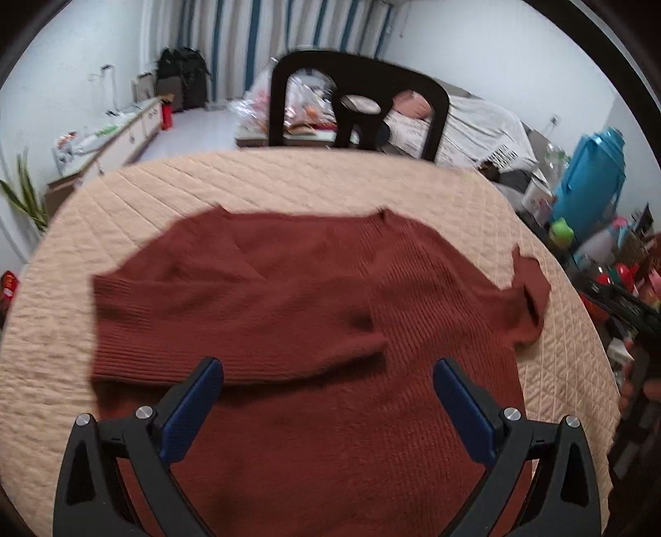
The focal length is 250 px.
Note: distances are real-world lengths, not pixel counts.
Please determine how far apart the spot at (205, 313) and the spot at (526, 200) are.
68.3 centimeters

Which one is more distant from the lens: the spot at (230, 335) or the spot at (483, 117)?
The spot at (483, 117)

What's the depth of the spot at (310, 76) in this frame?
275.1 centimeters

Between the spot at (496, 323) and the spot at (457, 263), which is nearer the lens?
The spot at (496, 323)

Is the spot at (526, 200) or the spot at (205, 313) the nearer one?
The spot at (205, 313)

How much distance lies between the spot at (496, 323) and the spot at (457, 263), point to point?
7.6 centimeters

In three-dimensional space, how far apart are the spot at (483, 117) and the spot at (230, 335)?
230.9 centimeters

